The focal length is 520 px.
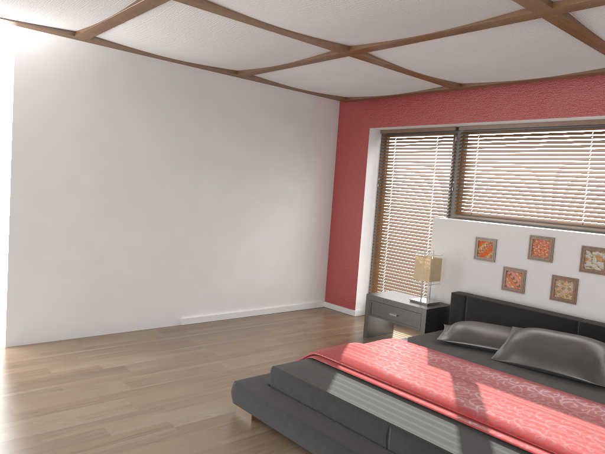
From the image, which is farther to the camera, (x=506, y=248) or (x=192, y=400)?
(x=506, y=248)

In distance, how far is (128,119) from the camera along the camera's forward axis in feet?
14.8

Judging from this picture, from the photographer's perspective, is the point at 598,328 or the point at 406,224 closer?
the point at 598,328

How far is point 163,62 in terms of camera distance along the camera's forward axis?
4.66 meters

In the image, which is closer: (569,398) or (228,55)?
(569,398)

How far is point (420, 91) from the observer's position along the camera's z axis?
4.89 m

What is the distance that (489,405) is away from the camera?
2646 mm

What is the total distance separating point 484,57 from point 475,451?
7.99ft

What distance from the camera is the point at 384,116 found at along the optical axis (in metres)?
5.60

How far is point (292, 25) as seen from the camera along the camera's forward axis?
10.3ft

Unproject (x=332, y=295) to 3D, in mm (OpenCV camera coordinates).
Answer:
(359, 805, 6179)

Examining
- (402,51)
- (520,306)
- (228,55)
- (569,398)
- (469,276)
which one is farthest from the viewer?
(469,276)

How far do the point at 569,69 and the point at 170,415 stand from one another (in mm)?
3527

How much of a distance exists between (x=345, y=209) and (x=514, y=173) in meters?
1.95

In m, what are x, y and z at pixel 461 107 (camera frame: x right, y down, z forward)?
(1.49, -1.11, 4.90)

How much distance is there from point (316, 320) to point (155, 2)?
11.9 feet

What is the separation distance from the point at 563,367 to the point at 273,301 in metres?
3.16

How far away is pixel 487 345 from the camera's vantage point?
3.75 metres

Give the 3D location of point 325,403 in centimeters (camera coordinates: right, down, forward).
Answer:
(12, 94, 280)

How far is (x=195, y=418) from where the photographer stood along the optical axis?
10.1 feet

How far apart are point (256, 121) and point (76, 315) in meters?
2.51

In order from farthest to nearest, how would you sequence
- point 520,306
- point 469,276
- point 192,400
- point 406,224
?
point 406,224 > point 469,276 > point 520,306 > point 192,400

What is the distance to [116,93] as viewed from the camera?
441 cm
